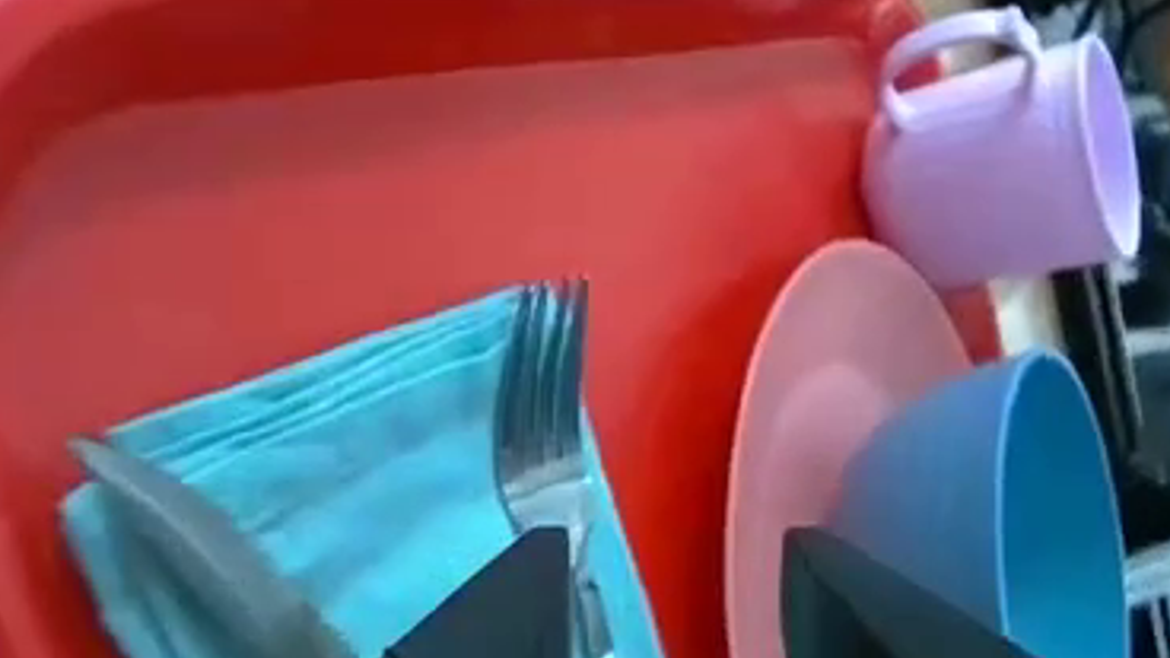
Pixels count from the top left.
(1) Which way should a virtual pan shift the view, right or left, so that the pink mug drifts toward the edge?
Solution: left
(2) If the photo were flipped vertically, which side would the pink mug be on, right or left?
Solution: right
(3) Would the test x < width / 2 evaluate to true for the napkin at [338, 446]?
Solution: yes
